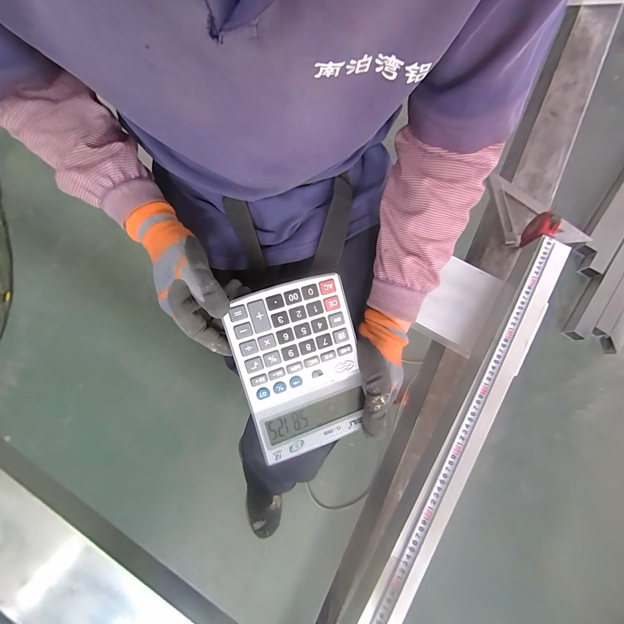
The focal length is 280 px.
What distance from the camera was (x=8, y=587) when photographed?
0.45 meters

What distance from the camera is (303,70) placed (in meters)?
0.20

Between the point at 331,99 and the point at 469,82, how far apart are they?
0.358 feet

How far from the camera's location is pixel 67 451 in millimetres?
903

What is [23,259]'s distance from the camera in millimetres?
1103

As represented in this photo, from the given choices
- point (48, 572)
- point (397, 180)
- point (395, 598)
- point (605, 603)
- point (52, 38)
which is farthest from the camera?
point (605, 603)

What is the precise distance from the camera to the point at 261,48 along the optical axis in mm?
182

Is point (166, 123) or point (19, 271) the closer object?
point (166, 123)

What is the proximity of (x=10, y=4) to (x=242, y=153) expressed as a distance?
150 mm

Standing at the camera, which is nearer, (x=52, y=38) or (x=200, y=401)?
(x=52, y=38)

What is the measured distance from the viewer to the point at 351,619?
0.39 metres

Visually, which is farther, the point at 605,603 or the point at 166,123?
the point at 605,603

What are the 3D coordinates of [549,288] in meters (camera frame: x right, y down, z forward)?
(0.393, -0.039, 0.462)

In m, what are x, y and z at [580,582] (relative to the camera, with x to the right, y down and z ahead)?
(0.869, 0.878, 0.905)

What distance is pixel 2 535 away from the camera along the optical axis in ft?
1.50

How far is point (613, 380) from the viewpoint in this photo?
93.0 cm

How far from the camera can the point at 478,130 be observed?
25.4 cm

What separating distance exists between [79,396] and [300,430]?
3.474 ft

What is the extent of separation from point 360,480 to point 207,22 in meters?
1.05

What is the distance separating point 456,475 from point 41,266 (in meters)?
1.51

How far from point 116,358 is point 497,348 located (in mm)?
1174

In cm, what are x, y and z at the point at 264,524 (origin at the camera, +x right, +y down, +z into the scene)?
(-11.9, 53.3, 70.0)

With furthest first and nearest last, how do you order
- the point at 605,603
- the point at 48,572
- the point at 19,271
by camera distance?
the point at 19,271, the point at 605,603, the point at 48,572
